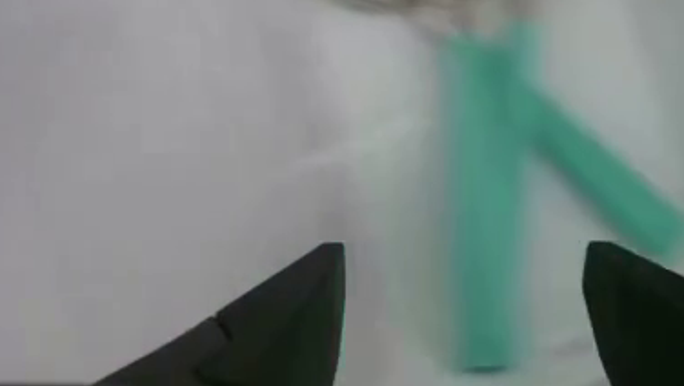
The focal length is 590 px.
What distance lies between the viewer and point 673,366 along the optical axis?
0.074 metres

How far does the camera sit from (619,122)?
0.223 m

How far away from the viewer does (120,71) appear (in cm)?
23.6

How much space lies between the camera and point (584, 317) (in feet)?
0.742

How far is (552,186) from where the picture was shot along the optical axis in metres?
0.229

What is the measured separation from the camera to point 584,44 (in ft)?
0.743

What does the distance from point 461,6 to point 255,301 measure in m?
0.185

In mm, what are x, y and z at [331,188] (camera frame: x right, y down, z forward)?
(-3, -2, 231)

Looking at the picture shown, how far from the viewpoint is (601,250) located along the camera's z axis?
0.098m

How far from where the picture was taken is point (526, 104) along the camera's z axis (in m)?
0.222

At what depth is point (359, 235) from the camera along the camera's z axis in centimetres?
23.0

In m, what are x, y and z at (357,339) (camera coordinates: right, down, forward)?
(0.007, 0.055, 0.228)

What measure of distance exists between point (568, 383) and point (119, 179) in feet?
0.621

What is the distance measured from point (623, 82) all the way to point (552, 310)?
0.095m

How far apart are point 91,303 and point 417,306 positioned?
121 mm

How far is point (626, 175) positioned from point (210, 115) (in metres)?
0.163

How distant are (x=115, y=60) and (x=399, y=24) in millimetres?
111

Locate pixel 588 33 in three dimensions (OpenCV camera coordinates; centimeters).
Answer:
(10.0, -6.4, 22.7)
